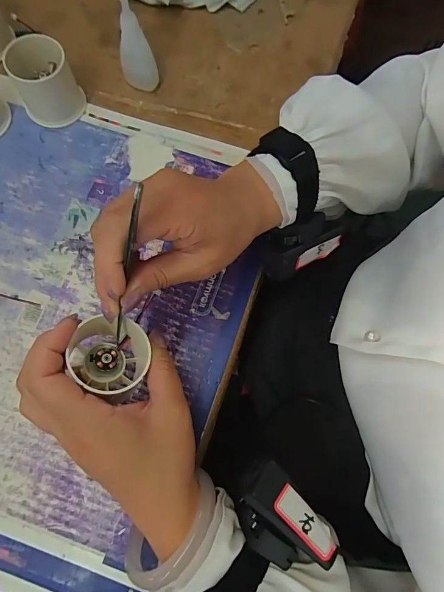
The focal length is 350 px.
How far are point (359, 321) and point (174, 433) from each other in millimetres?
146

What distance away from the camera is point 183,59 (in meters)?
0.376

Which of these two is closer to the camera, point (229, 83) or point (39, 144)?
point (39, 144)

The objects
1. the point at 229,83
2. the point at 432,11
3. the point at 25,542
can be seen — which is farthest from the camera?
the point at 432,11

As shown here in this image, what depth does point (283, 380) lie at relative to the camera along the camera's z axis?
31.7 cm

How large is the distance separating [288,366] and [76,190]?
25.0 centimetres

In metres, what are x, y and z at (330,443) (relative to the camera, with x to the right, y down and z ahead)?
(0.097, 0.133, 0.315)

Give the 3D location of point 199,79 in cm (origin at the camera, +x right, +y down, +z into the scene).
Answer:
(-2.4, -22.0, 36.9)

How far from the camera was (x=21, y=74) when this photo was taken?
340mm

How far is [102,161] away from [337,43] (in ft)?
0.927

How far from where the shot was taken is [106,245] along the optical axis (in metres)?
0.177

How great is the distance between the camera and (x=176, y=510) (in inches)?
7.92

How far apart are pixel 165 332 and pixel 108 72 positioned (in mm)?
275

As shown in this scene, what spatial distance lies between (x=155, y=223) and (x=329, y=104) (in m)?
0.179

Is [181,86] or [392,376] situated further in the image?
[181,86]

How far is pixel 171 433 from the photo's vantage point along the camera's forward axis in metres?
0.207

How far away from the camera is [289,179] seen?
0.252m

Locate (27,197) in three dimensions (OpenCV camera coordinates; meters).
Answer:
(-0.177, -0.088, 0.322)

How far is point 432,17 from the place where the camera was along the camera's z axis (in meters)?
1.111

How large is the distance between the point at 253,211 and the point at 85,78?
0.852ft

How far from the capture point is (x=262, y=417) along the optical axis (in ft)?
1.070

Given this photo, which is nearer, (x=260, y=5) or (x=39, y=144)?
(x=39, y=144)

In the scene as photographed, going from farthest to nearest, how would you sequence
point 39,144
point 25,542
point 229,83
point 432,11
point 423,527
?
point 432,11 → point 229,83 → point 39,144 → point 25,542 → point 423,527
